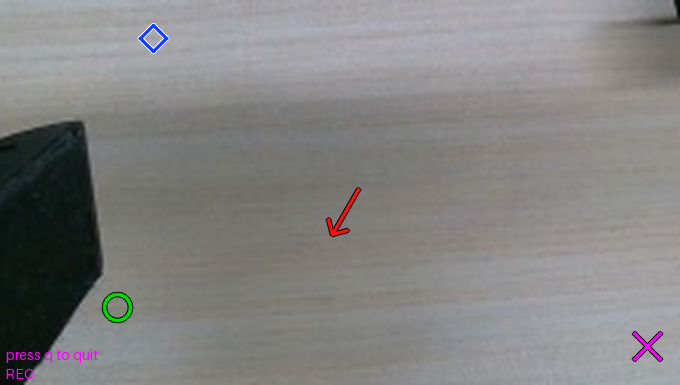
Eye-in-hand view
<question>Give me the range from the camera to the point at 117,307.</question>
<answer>14cm</answer>
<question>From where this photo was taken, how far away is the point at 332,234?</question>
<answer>15cm</answer>
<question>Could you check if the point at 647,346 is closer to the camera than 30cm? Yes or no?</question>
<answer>Yes</answer>
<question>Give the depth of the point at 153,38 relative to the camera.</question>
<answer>14cm</answer>
